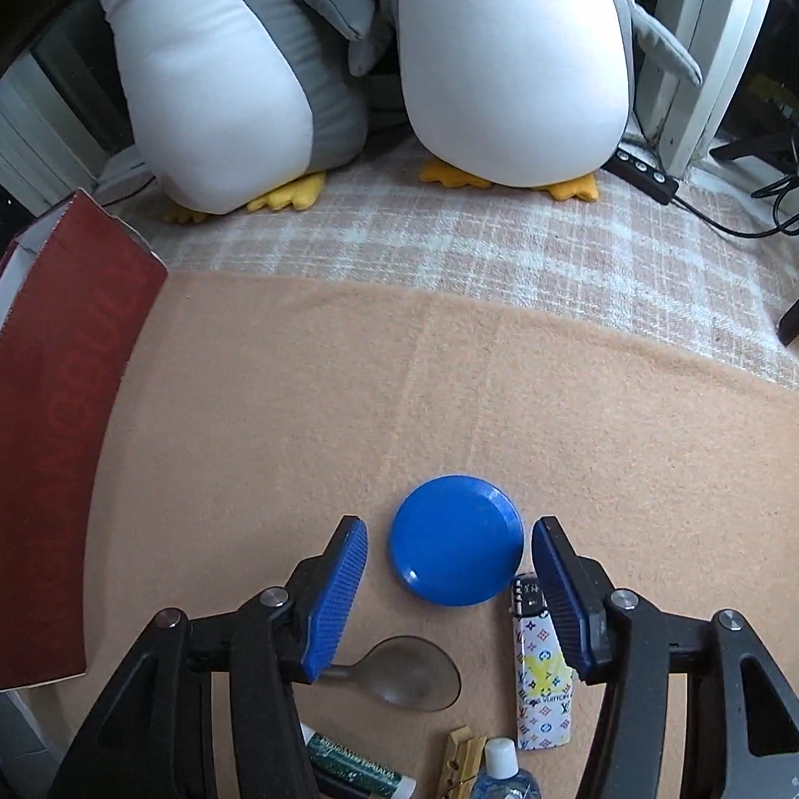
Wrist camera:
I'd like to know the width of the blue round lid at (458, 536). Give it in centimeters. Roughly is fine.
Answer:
Around 5cm across.
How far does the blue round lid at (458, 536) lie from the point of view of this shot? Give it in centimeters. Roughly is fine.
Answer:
About 13cm.
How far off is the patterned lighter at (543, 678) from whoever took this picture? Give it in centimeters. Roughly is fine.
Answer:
Maybe 12cm.
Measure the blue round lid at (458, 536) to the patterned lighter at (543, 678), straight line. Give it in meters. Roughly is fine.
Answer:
Best guess: 0.07m.
